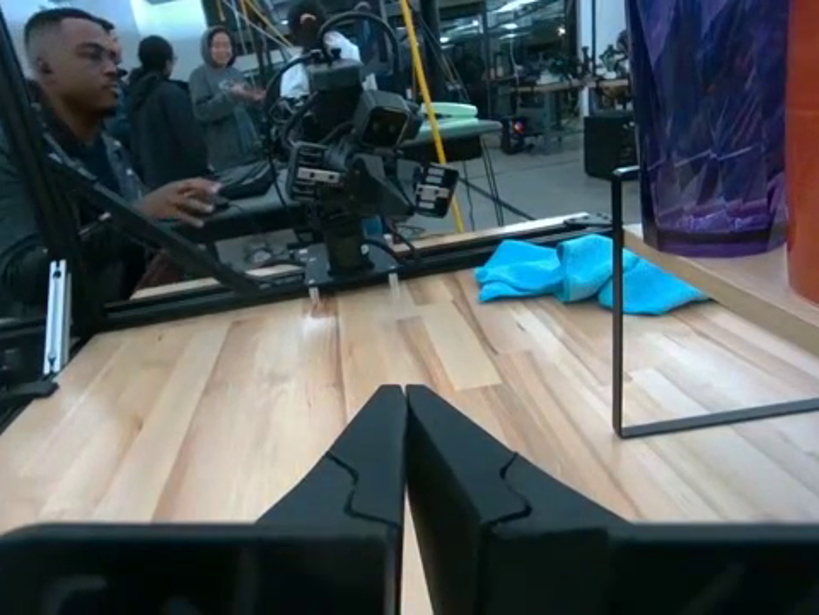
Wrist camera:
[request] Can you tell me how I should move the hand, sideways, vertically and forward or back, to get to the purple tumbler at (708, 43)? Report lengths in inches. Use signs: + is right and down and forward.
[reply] [5.3, -3.1, 6.1]
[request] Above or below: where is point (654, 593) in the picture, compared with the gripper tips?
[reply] below
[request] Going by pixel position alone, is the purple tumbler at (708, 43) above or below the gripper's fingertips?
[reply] above
